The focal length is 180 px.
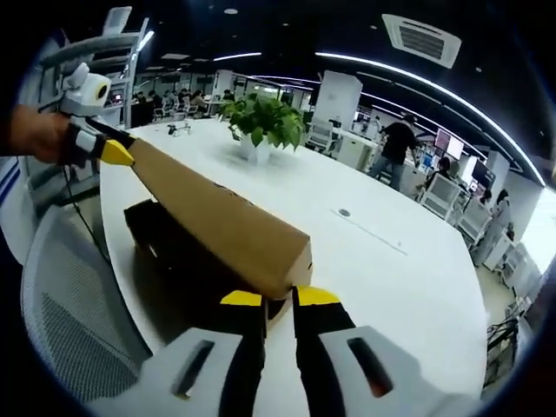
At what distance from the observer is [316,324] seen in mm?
65

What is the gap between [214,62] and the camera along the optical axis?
16.506 feet

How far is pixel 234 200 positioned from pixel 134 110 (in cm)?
286.5

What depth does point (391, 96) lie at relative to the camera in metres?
4.39

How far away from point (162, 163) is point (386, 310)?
1.449 feet

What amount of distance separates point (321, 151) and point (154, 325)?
3.57m

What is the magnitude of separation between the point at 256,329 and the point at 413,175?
313.8 cm

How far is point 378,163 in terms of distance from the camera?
99.88 inches

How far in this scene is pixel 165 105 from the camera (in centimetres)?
468.8

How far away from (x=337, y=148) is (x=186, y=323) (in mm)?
3514

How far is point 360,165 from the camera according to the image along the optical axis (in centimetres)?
305.1

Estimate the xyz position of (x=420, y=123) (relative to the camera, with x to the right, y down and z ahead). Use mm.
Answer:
(4737, -2729, 4266)

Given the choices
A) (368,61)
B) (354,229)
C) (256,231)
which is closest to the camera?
(256,231)

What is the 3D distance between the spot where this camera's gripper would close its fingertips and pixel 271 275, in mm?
44

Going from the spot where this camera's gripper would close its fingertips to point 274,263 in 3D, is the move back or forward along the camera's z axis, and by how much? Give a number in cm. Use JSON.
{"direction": "back", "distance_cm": 3.3}

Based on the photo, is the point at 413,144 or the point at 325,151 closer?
the point at 413,144

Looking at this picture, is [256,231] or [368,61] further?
[368,61]

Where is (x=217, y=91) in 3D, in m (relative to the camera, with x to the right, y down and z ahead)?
(-2.226, -4.166, 5.488)

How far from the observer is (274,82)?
5.46m

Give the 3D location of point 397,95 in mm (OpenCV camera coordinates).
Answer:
(3763, -3504, 4100)

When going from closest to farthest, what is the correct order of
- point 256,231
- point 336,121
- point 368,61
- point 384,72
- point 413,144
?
point 256,231, point 413,144, point 368,61, point 384,72, point 336,121

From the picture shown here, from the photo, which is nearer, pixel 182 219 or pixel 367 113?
pixel 182 219

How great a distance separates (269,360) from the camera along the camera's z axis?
188 mm

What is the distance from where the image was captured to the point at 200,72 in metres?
5.03

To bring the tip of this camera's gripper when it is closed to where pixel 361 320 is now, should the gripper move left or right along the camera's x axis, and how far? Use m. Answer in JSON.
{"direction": "right", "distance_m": 0.140}

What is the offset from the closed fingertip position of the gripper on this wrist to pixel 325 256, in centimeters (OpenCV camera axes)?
(9.4, 5.9, 26.4)

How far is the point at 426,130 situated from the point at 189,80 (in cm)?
856.1
